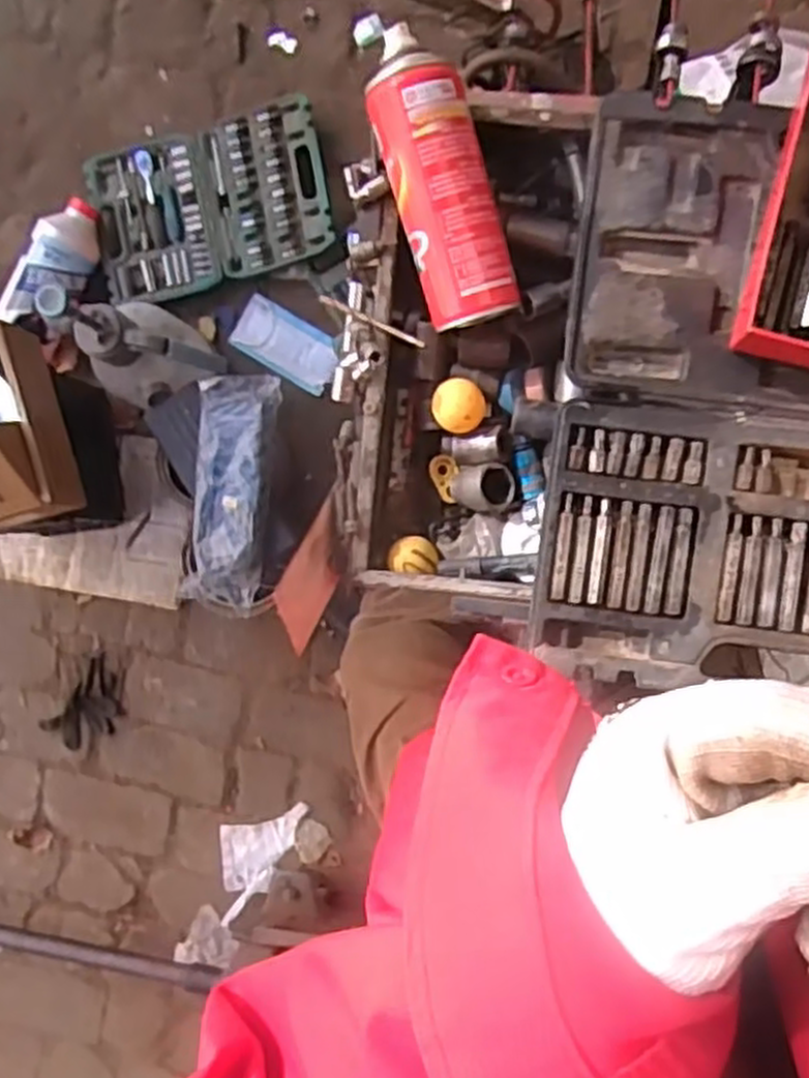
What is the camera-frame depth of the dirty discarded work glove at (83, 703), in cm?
140.5
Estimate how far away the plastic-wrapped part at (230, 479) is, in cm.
113.6
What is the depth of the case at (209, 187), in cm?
131.6
